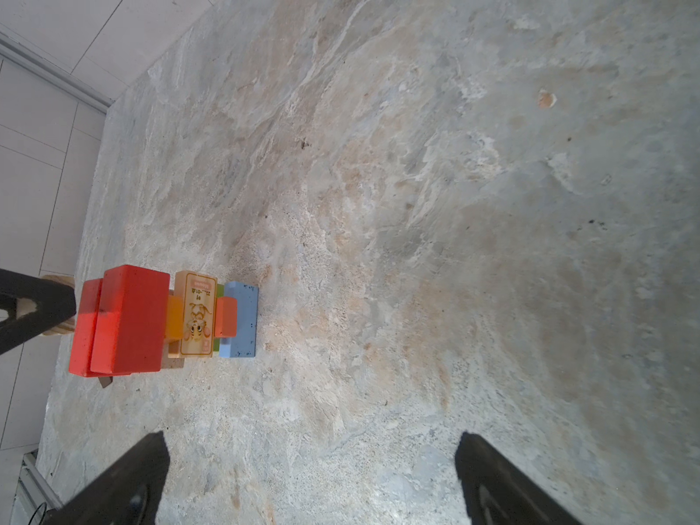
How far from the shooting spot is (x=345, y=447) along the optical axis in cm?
19.3

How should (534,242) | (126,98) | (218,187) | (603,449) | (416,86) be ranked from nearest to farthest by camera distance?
(603,449)
(534,242)
(416,86)
(218,187)
(126,98)

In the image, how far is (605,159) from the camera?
0.17m

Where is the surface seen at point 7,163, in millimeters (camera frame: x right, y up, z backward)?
(-676, 186, -508)

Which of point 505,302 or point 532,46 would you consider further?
point 532,46

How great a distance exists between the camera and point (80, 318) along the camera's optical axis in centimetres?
17.6

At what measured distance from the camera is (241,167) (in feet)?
1.04

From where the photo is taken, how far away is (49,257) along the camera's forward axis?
54.7 cm

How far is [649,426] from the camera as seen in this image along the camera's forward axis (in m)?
0.14

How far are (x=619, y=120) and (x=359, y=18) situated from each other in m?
0.21

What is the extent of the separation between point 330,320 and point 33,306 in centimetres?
18.2

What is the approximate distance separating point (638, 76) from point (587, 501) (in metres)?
0.19

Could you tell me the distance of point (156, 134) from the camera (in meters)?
0.45

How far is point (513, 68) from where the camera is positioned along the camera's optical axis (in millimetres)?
200

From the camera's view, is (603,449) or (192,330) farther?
(192,330)

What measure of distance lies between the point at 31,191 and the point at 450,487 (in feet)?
2.77

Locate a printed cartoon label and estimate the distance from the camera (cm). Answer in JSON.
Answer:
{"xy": [197, 313], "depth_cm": 20.5}

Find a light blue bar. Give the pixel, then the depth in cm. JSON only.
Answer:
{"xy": [241, 318], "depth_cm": 24.1}

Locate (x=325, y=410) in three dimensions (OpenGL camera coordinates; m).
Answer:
(-0.019, -0.100, -0.206)
